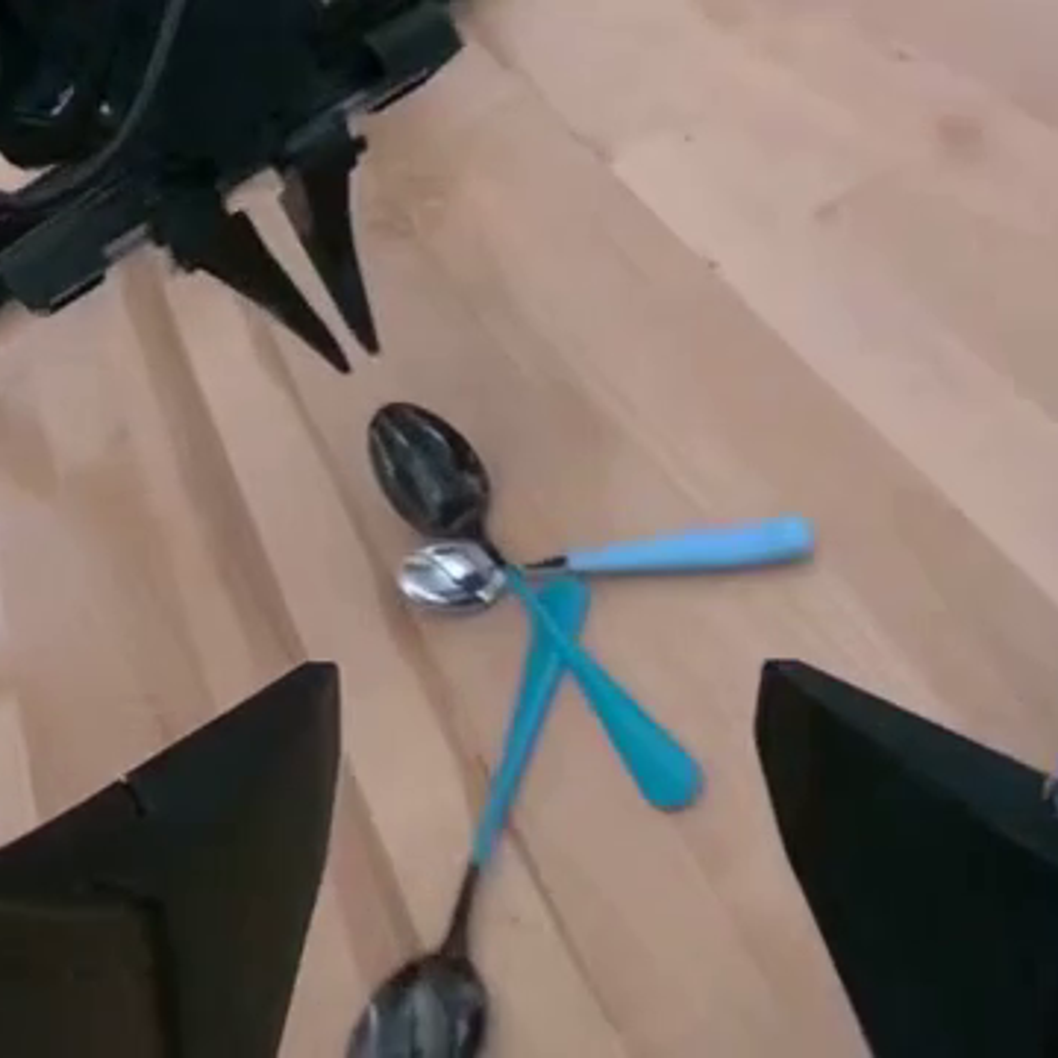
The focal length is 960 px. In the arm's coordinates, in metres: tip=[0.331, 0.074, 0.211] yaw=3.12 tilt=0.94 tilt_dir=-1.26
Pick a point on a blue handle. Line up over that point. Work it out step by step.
Blue handle: pixel (765, 542)
Where the gripper would land: (792, 926)
Gap right in the image ≈ 0.011 m (measured in the arm's xy plane; from this camera angle, the point appears left of the landing spot)
Gap up in the image ≈ 0.128 m
Image right, in the arm's axes = (cos(yaw), sin(yaw)) = (cos(3.12), sin(3.12)) = (-1.000, 0.022)
Image up, in the arm's axes = (-sin(yaw), cos(yaw)) = (-0.022, -1.000)
Move = gap right · image right + gap up · image up = 0.011 · (-1.000, 0.022) + 0.128 · (-0.022, -1.000) = (-0.014, -0.128) m
New position = tip + move = (0.331, 0.074) + (-0.014, -0.128) = (0.317, -0.054) m
Length of the move = √((-0.014)² + (-0.128)²) = 0.129 m
Lined up before moving (within 0.02 m)? 0.129 ≥ 0.02, so no
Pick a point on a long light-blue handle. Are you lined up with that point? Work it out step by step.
Long light-blue handle: pixel (562, 592)
Where the gripper would land: (792, 926)
Gap right in the image ≈ -0.065 m
Gap up in the image ≈ 0.124 m
Image right, in the arm's axes = (cos(yaw), sin(yaw)) = (cos(3.12), sin(3.12)) = (-1.000, 0.022)
Image up, in the arm's axes = (-sin(yaw), cos(yaw)) = (-0.022, -1.000)
Move = gap right · image right + gap up · image up = -0.065 · (-1.000, 0.022) + 0.124 · (-0.022, -1.000) = (0.062, -0.125) m
New position = tip + move = (0.331, 0.074) + (0.062, -0.125) = (0.393, -0.051) m
Length of the move = √(0.062² + (-0.125)²) = 0.140 m
Lined up (within 0.02 m)? 0.140 ≥ 0.02, so no
